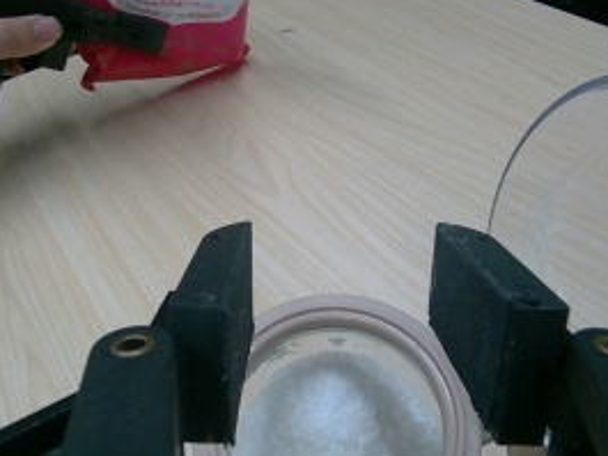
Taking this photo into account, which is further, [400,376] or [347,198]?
[347,198]

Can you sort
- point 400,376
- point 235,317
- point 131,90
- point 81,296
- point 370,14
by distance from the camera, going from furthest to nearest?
point 370,14 → point 131,90 → point 81,296 → point 400,376 → point 235,317

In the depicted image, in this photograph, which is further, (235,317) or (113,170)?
(113,170)

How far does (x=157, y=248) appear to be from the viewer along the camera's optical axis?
30.5 cm

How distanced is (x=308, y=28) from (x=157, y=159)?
22.1 cm

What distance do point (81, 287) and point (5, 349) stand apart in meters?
0.050

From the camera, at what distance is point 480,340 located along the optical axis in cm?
8.2

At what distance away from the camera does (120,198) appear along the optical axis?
338 mm

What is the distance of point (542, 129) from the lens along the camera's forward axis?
117 millimetres

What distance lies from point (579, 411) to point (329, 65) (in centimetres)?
40.7

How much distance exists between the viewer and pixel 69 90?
43.5 cm

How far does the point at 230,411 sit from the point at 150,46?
0.323 m

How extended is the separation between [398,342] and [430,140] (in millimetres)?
235

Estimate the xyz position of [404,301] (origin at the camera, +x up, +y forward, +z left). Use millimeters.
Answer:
(-40, 269, -54)

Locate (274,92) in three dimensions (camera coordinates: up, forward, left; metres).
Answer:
(0.112, 0.415, 0.025)

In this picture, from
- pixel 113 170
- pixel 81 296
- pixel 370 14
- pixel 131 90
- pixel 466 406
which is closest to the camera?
pixel 466 406

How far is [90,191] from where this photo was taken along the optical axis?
0.344 metres

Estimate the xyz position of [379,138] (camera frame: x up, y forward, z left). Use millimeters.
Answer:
(65, 364, -55)

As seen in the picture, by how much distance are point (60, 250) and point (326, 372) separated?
21.7 cm

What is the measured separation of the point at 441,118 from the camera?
0.376 metres

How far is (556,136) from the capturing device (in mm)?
118

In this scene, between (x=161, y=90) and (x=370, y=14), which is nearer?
(x=161, y=90)

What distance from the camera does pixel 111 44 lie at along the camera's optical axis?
336 mm
